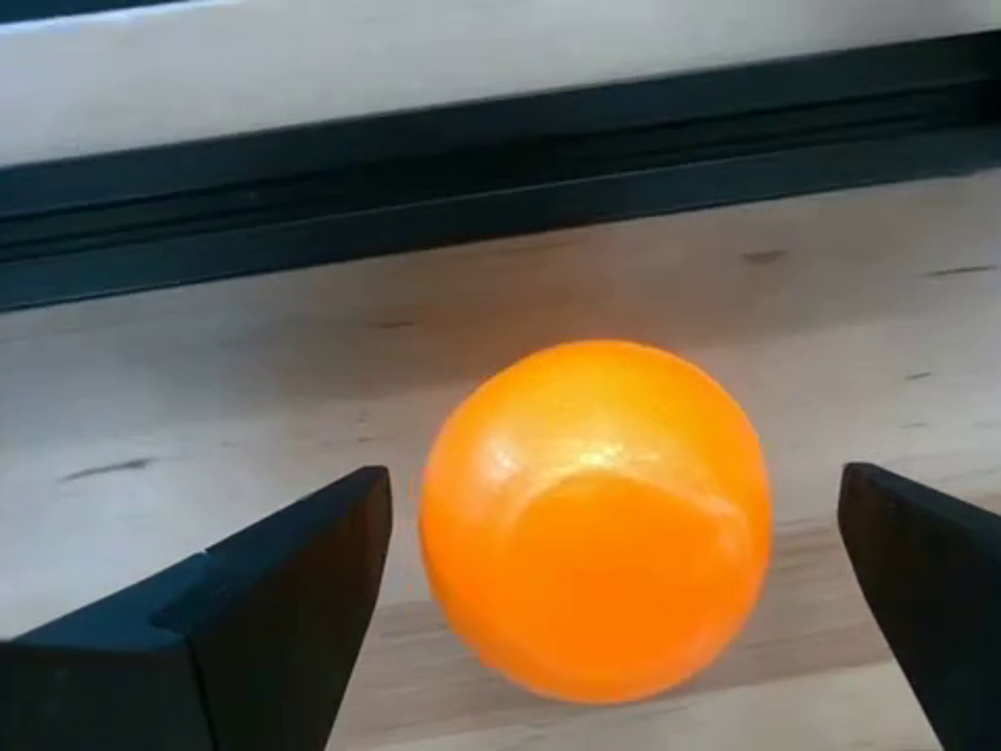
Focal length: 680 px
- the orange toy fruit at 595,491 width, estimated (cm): 4.5
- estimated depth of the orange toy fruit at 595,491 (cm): 8.0
